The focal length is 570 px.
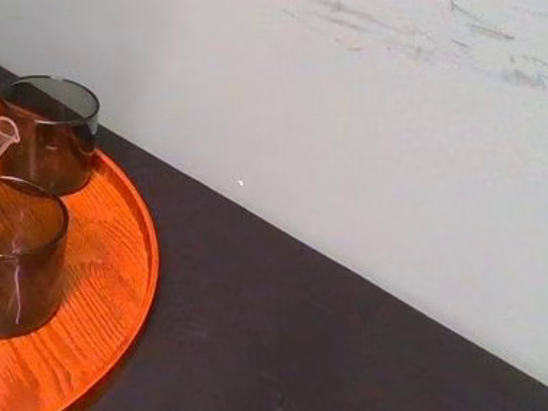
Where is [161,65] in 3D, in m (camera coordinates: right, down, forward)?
(-0.092, -0.112, 0.464)

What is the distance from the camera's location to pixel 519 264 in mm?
383

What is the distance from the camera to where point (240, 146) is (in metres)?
0.454

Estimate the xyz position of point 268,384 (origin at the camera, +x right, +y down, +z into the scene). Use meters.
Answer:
(-0.003, 0.102, 0.319)

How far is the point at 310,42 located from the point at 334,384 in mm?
225

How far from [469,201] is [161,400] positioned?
0.233 m

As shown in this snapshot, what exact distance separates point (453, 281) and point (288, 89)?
0.178 meters

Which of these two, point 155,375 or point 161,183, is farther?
point 161,183

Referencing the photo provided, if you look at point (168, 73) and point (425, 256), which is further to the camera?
point (168, 73)

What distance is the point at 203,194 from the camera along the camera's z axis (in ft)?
1.525

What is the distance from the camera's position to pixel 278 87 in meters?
0.423

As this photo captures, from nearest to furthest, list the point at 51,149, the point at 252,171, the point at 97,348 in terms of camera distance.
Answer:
the point at 97,348 → the point at 51,149 → the point at 252,171

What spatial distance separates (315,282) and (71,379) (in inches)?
7.70

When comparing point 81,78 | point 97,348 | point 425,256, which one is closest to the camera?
point 97,348

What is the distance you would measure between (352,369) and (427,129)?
16.0cm

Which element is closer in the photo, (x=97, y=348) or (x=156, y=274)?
(x=97, y=348)

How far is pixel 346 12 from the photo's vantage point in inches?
15.06

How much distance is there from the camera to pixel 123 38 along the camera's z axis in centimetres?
47.3

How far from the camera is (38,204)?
29.8 cm

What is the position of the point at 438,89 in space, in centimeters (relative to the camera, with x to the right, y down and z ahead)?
(10.0, -7.1, 37.1)

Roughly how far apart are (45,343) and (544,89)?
0.310 meters

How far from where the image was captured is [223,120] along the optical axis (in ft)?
1.488

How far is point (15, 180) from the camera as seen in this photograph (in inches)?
11.56
